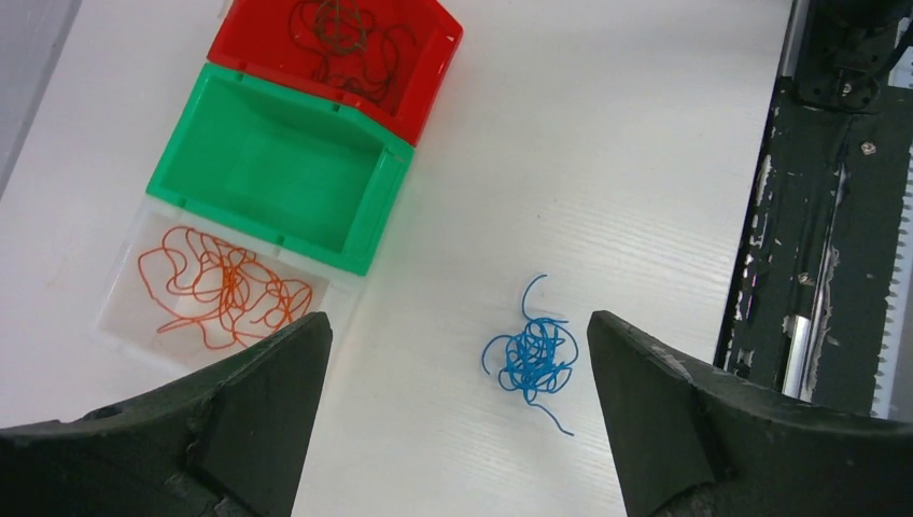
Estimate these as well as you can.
Measured from the fingertips, the red bin at pixel [431, 81] is 31.5 centimeters away.
